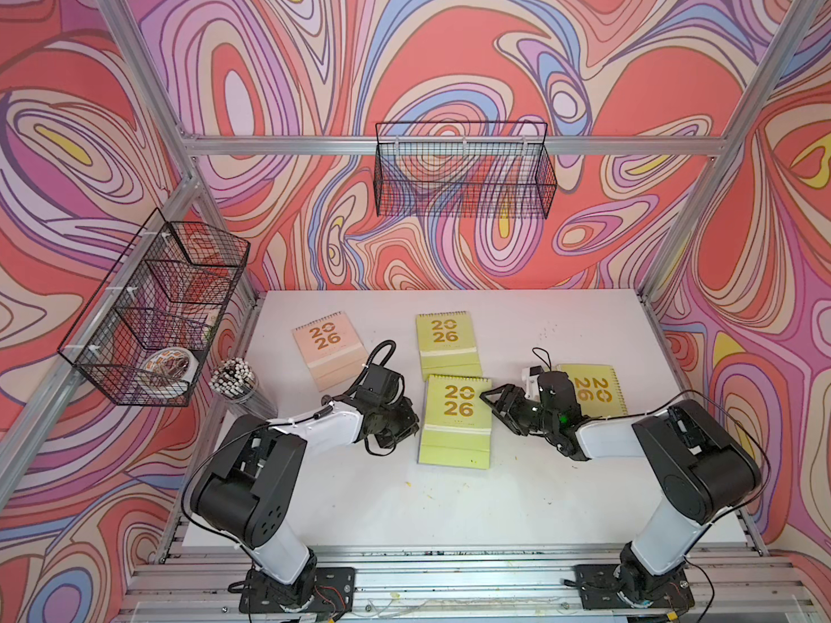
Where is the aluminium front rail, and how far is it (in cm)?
(408, 600), 74.2 cm
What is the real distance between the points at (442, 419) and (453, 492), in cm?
15.3
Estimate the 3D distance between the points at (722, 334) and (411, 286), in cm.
79.9
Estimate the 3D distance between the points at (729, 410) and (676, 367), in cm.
20.8
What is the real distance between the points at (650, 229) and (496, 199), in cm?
42.8
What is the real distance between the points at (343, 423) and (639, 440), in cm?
40.8
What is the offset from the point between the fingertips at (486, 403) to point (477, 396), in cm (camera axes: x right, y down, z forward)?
-2.0, -1.5, 1.0
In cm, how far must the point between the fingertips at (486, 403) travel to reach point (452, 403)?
7.6
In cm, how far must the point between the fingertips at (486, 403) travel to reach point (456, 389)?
7.7
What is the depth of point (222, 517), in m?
0.459
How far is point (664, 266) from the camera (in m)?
1.177
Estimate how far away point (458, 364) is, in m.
1.080
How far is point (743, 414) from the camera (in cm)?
88.3
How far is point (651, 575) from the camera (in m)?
0.636
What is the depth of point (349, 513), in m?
0.845
